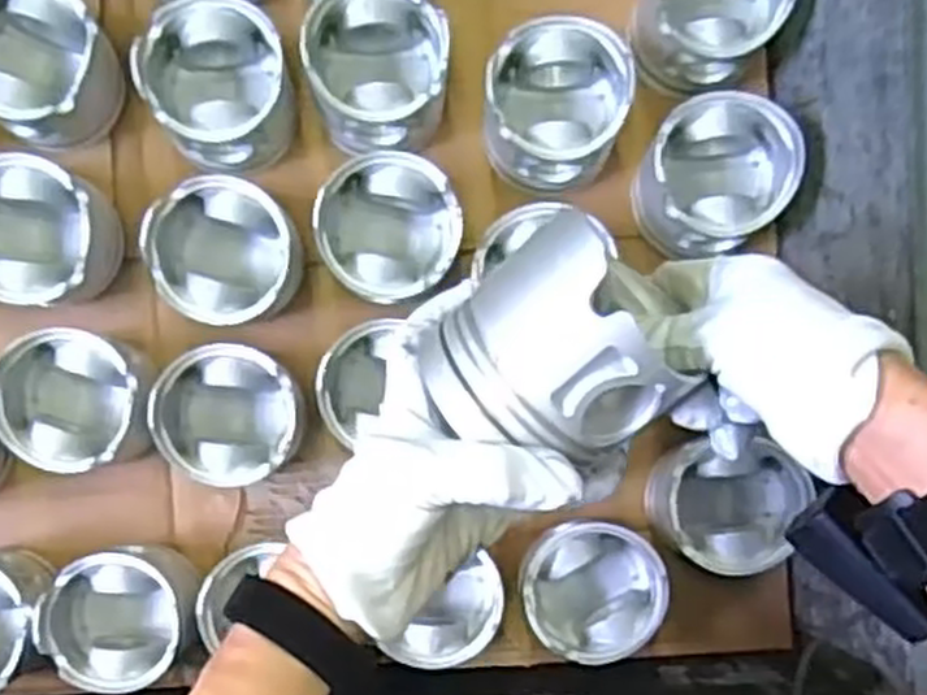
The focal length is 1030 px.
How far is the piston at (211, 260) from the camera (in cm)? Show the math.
Opposite edges: (140, 250), (302, 250)
True size ≈ 11.2 cm
Size in the image = 302 - 140 = 162 px
Distance = focal length × true size / size in the image = 1030 × 11.2 / 162 = 71.2 cm
